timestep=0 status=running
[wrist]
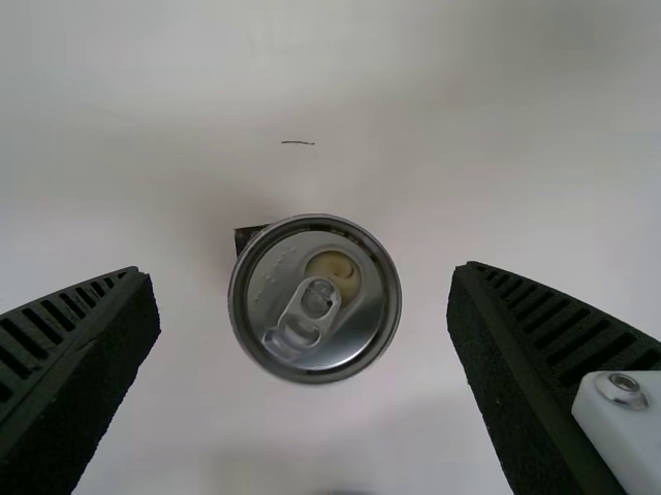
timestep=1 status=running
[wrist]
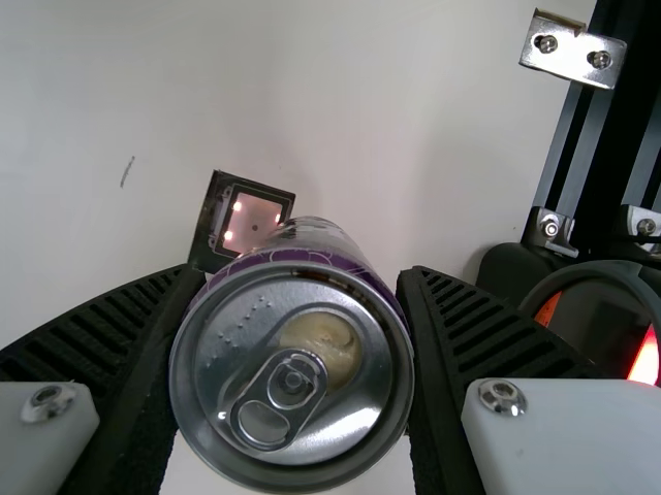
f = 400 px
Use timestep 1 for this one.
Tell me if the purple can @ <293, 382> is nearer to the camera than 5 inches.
yep

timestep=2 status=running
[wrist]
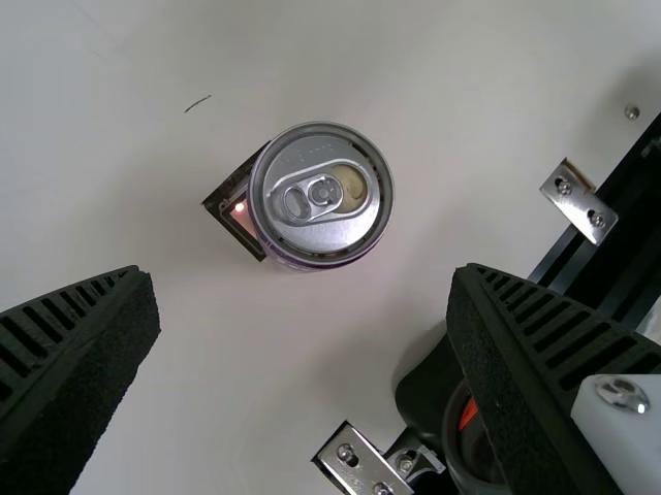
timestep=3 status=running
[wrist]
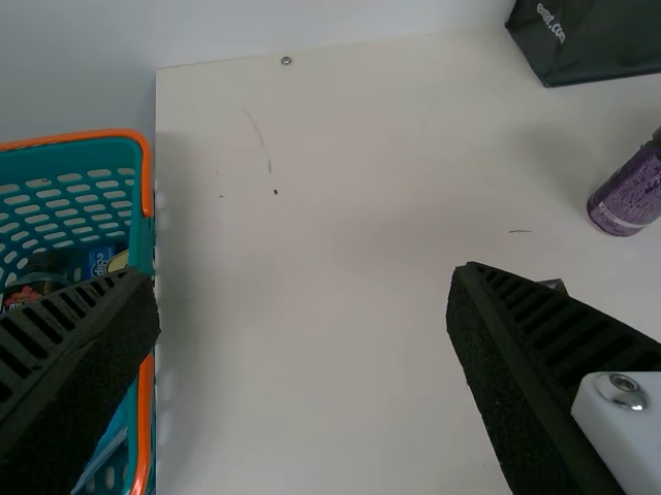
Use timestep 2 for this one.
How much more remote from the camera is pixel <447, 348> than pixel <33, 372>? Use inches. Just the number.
8.7

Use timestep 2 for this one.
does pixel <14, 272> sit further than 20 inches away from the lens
nope

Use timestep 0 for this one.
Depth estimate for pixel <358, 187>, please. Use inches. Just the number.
11.4

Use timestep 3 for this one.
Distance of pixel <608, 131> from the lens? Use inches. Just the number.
18.4

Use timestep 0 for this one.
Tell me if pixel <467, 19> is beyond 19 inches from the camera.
nope

